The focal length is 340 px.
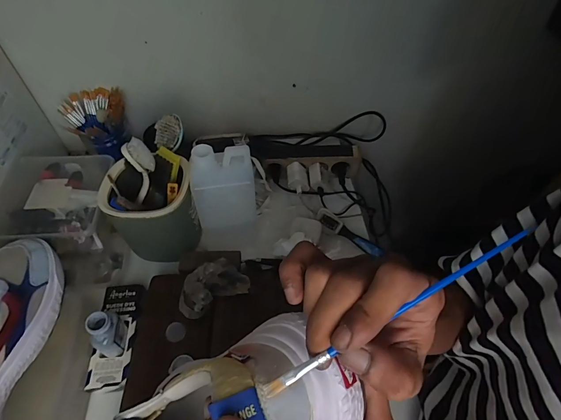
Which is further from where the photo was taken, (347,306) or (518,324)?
(518,324)

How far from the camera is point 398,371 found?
17.0cm

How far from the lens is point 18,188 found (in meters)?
0.541

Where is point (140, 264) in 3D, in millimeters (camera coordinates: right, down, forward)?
(-232, 90, 561)

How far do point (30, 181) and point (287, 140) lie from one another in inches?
19.11

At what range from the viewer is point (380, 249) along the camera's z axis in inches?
22.88

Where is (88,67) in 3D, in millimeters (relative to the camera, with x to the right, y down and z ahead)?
(-346, -257, 611)

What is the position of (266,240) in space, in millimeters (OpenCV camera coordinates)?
(-26, 55, 603)

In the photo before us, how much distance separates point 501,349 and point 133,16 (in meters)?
0.664

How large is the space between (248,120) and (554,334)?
68.4 cm

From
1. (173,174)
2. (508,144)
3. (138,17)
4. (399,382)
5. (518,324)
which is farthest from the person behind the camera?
(508,144)

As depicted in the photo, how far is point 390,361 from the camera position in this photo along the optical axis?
17.2 centimetres

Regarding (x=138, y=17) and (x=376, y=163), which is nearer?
(x=138, y=17)

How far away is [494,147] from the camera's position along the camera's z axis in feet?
3.182

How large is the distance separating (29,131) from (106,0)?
0.918 feet

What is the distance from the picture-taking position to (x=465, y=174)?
1.028 m

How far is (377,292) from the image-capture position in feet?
0.561

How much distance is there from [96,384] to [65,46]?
1.743 feet

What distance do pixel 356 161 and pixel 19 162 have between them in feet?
1.926

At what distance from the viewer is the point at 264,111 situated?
30.14 inches

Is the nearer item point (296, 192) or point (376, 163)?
point (296, 192)

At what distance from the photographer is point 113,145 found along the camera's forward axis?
66.5 centimetres

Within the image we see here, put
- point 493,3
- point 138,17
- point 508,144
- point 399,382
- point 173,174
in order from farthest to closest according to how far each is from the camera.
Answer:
point 508,144, point 493,3, point 138,17, point 173,174, point 399,382
